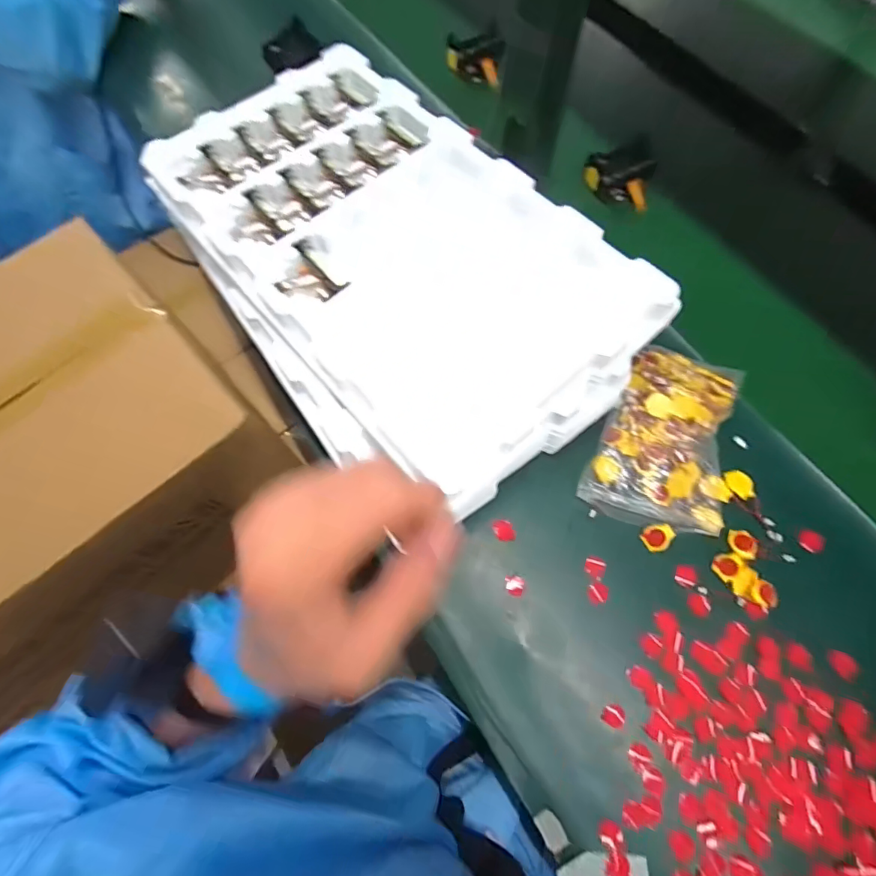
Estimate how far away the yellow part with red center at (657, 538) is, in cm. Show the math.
Edges: (639, 535), (676, 535)
Physical span ≈ 3.2 cm
Apparent span = 676 - 639 = 37 px
Focal length ≈ 470 px
Distance from the camera = focal length × physical span / apparent span = 470 × 3.2 / 37 = 40.6 cm
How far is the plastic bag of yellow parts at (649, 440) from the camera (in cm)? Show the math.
Edges: (698, 360), (644, 525)
Physical span ≈ 15.4 cm
Apparent span = √((698 - 644)² + (525 - 360)²) = 174 px
Distance from the camera = focal length × physical span / apparent span = 470 × 15.4 / 174 = 41.6 cm
